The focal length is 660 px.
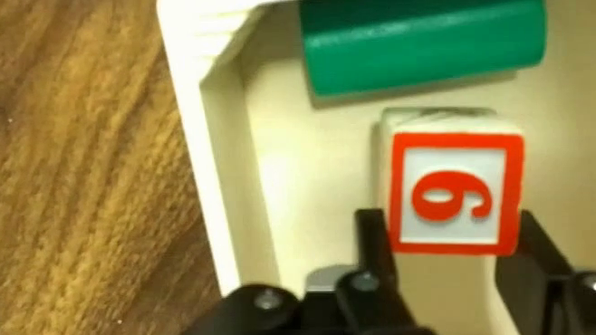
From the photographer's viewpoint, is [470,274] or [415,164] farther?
[470,274]

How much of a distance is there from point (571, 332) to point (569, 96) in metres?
0.102

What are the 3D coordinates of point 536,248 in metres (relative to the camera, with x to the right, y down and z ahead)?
(0.052, 0.018, 0.142)

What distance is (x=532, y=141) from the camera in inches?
7.95

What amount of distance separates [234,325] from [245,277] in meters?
0.063

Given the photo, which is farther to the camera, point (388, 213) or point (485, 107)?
point (485, 107)

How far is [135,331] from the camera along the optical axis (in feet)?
0.742

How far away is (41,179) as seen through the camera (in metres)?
0.213

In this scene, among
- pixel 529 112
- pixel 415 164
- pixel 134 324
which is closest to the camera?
pixel 415 164

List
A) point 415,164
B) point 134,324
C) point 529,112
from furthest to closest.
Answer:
point 134,324 → point 529,112 → point 415,164

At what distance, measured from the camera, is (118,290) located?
0.222m

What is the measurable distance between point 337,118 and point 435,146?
2.17 inches

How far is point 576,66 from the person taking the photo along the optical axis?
7.68 inches

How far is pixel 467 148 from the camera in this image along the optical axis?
15.1cm

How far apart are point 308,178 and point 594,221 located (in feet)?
0.301

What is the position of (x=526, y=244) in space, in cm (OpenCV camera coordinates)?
(5.1, 1.7, 14.6)

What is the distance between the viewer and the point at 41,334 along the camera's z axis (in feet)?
0.747

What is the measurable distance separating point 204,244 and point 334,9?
0.293ft

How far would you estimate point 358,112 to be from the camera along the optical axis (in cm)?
20.1

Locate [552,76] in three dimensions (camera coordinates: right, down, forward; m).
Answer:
(0.076, -0.027, 0.196)

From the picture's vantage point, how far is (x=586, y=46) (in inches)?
7.61

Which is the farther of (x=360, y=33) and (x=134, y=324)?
(x=134, y=324)

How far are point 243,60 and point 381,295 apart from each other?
10.0cm
